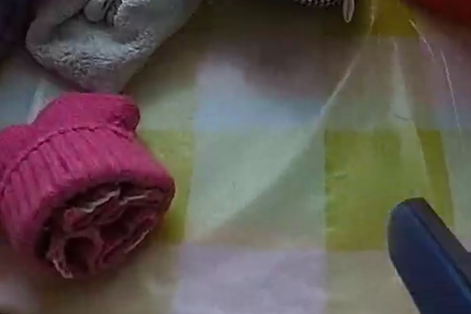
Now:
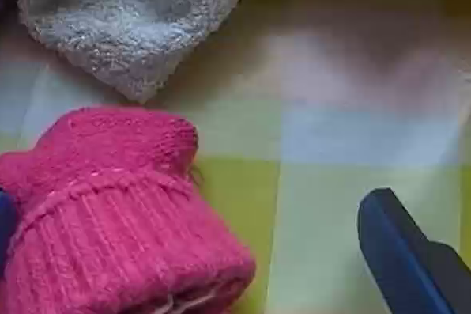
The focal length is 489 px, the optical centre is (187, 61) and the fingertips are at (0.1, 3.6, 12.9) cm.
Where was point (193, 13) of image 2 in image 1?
[140, 37]
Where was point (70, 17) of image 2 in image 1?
[61, 43]
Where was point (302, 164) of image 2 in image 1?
[214, 132]
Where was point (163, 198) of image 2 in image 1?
[114, 137]
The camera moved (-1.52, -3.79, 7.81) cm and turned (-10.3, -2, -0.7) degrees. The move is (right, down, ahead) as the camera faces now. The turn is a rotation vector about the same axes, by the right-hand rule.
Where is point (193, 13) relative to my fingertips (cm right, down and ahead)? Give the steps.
Same point in image 1: (140, 37)
Lens distortion: small
Without the rotation = (140, 37) rotated by (10.3, 2, 0.7) degrees = (157, -53)
Parallax in y = -53 − 13 = -66 px
Pixels from centre = -53 − 61 = -114 px
Depth = (focal length × move down − pixels from centre × move ahead) ÷ parallax = (489 × (-3.79) − (-114) × 7.81) ÷ (-66) = (-1853.31 − (-890.34)) ÷ (-66) = -962.97 ÷ (-66) = 14.6 cm
Right of the camera = (x − centre x) × depth ÷ focal length = (193 − 187) × 14.6 ÷ 489 = 0.2 cm
Down from the camera = (y − centre y) × depth ÷ focal length = (13 − 61) × 14.6 ÷ 489 = -1.4 cm
Offset = (right, down, depth) − fingertips = (0.2, -1.4, 14.6) − (0.1, 3.6, 12.9) = (0.1, -5.0, 1.7) cm
Between the fingers? no
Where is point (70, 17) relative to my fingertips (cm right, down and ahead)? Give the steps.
Same point in image 1: (61, 43)
Lens distortion: small
Without the rotation = (61, 43) rotated by (10.3, 2, 0.7) degrees = (77, -48)
Parallax in y = -48 − 17 = -65 px
Pixels from centre = -48 − 61 = -109 px
Depth = (focal length × move down − pixels from centre × move ahead) ÷ parallax = (489 × (-3.79) − (-109) × 7.81) ÷ (-65) = (-1853.31 − (-851.29)) ÷ (-65) = -1002.02 ÷ (-65) = 15.4 cm
Right of the camera = (x − centre x) × depth ÷ focal length = (70 − 187) × 15.4 ÷ 489 = -3.7 cm
Down from the camera = (y − centre y) × depth ÷ focal length = (17 − 61) × 15.4 ÷ 489 = -1.4 cm
Offset = (right, down, depth) − fingertips = (-3.7, -1.4, 15.4) − (0.1, 3.6, 12.9) = (-3.8, -5.0, 2.5) cm
Between the fingers? no
